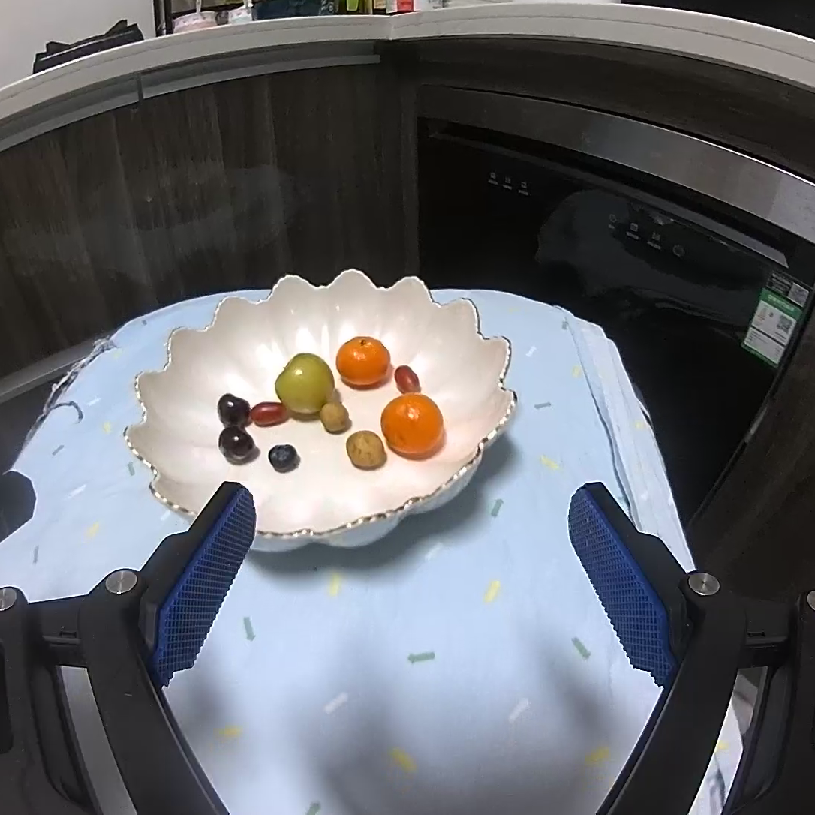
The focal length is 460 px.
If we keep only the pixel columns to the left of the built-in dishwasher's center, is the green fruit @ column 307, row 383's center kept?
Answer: yes
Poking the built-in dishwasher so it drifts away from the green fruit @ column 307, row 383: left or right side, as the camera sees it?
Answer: left
